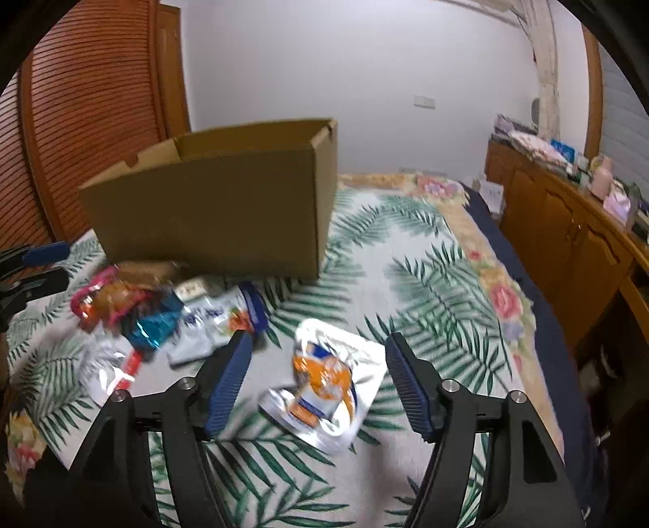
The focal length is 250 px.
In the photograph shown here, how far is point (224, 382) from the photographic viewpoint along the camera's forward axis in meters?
0.079

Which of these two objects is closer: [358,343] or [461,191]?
[358,343]

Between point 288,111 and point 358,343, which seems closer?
point 358,343

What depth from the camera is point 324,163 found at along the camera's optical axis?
20.7 centimetres

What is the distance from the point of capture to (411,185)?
109.1 centimetres

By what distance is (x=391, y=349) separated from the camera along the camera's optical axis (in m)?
0.106

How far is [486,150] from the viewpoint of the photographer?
1.560m

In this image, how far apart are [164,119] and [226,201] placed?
119.6 centimetres

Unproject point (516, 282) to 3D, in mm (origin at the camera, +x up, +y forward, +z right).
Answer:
(-40, 564, 586)

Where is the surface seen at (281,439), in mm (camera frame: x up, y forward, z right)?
(-103, 125, -22)

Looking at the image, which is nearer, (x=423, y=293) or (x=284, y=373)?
(x=284, y=373)

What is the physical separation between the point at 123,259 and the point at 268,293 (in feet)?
0.707

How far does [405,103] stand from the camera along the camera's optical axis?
1.494m

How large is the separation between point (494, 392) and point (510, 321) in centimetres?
49.0

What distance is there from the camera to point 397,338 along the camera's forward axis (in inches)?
4.20

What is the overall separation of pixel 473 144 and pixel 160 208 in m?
2.194

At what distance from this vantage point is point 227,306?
192 millimetres

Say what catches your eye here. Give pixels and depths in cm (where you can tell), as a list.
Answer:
- slatted wooden door [81, 122]
- palm-leaf print bedspread [406, 252]: 26.5 cm
- orange-and-white packet [325, 378]: 14.4 cm
